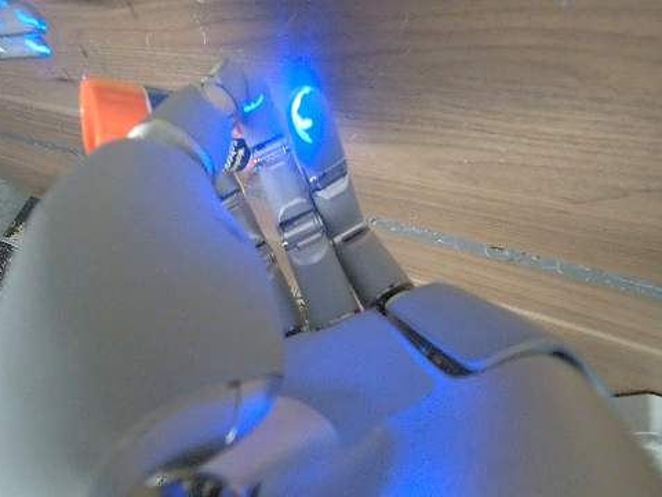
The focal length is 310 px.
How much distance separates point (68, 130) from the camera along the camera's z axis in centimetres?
38.2

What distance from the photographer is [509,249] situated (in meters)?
0.305

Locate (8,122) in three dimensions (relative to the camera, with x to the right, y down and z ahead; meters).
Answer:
(-0.511, -0.186, 0.418)

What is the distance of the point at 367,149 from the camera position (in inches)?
10.18

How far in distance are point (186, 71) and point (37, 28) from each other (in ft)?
0.388

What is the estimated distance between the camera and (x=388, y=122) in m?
0.232

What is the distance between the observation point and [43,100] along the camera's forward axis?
0.341m

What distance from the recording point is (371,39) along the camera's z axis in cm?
18.9

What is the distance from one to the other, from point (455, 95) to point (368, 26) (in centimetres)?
6.5

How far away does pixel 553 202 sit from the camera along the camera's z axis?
24.9 cm

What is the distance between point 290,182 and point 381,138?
0.127m

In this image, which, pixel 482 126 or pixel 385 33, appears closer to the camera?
pixel 385 33

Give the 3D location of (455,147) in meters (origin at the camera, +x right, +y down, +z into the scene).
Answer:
(0.084, -0.065, 0.234)

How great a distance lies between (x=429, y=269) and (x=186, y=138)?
0.332 m

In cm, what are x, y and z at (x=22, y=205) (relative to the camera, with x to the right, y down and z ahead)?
(-85.9, -11.3, 73.6)

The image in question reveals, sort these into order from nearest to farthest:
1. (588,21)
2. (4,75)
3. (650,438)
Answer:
(588,21), (4,75), (650,438)

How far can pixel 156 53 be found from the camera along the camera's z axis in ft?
0.778

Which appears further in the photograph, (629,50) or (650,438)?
(650,438)

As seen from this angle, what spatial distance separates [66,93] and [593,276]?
0.555m

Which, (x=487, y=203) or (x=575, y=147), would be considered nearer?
(x=575, y=147)

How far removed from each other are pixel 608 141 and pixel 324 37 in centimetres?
17.1

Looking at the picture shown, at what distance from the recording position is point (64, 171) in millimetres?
508

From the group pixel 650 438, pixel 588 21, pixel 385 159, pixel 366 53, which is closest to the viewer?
pixel 588 21
